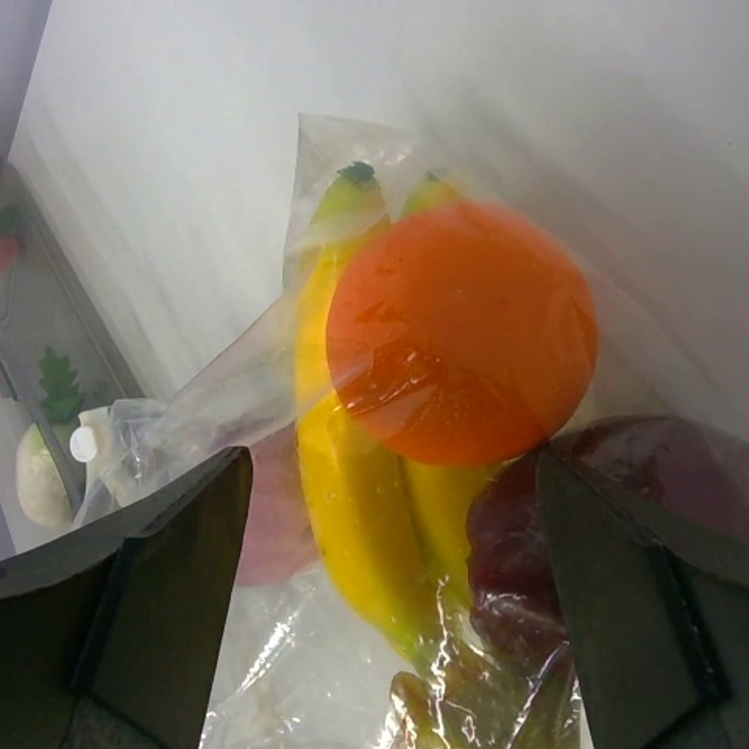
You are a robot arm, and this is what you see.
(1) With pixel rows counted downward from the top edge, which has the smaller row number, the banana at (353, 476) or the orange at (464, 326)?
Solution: the orange
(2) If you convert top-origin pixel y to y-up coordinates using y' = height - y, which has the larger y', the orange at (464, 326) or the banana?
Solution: the orange
